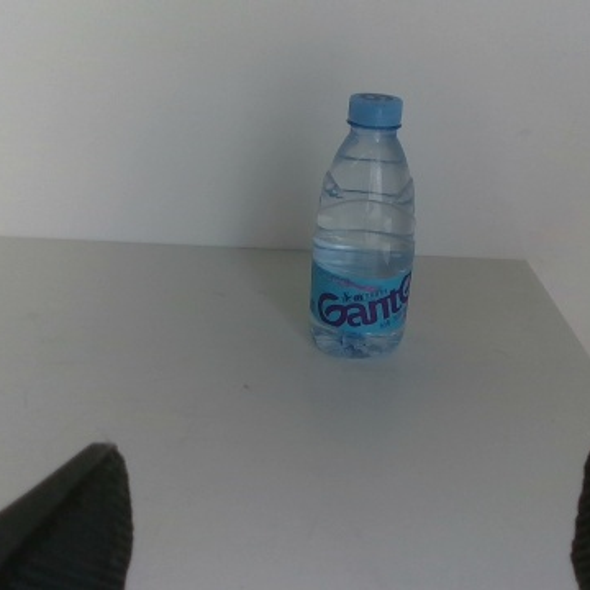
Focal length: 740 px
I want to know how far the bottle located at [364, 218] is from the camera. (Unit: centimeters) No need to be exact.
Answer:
47 centimeters
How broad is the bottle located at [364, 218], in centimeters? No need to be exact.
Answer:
6 centimeters
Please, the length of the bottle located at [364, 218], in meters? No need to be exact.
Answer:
0.17 meters
